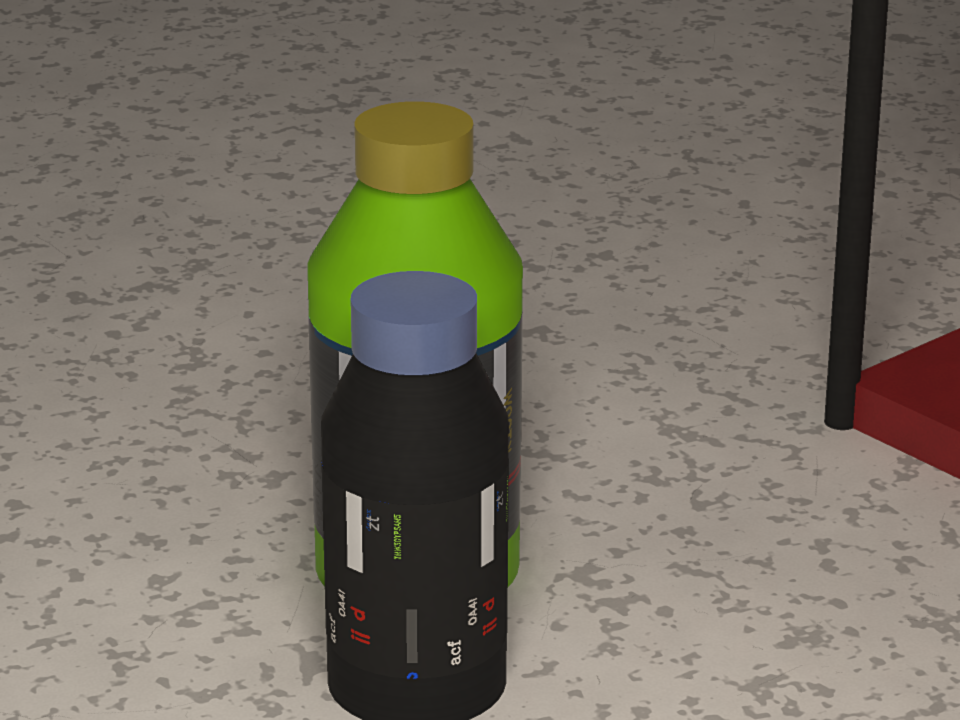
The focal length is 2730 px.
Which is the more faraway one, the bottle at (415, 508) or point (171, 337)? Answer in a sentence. Point (171, 337) sits farther back.
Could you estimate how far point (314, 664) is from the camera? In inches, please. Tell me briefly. Looks like 27.6 inches.
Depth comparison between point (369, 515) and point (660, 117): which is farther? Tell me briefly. Point (660, 117), by depth.
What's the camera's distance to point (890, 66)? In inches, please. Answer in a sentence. That's 43.0 inches.
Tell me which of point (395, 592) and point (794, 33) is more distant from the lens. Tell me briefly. Point (794, 33), I'd say.
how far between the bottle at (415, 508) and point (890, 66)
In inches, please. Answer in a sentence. The distance is about 19.9 inches.
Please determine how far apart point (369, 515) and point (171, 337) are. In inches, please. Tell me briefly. Looks like 9.3 inches.
